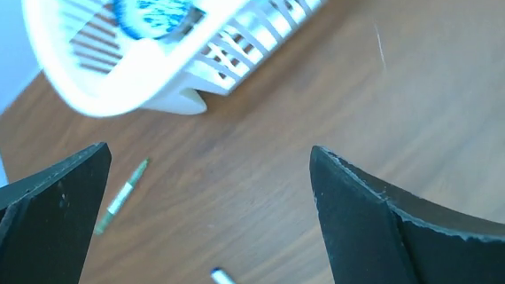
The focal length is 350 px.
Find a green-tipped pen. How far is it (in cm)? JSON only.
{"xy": [124, 194], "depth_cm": 46.7}
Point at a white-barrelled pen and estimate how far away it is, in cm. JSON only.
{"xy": [220, 277], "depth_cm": 38.6}
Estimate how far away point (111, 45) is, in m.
0.490
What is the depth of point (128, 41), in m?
0.489
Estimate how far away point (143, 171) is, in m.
0.469
